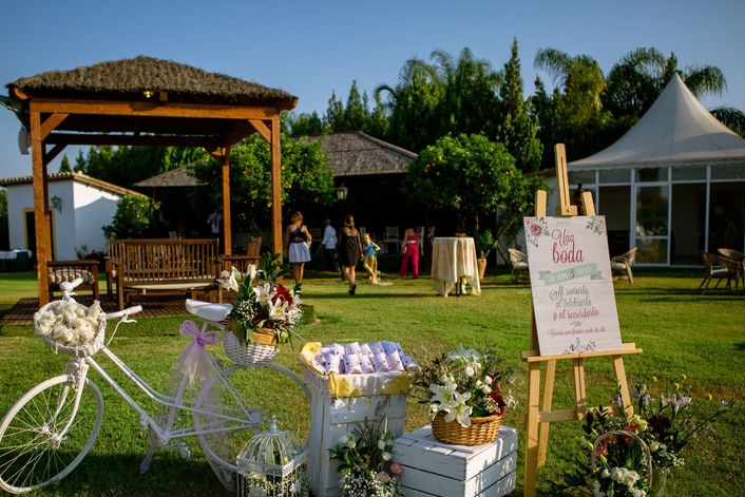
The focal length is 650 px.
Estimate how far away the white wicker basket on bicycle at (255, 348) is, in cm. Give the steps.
Edges: (222, 341), (277, 353)
Actual span ≈ 32.2 cm
Span in pixels = sqrt((277 - 222)^2 + (353 - 341)^2) = 56 px
Depth = focal length * actual span / span in pixels = 650 * 32.2 / 56 = 373.8 cm
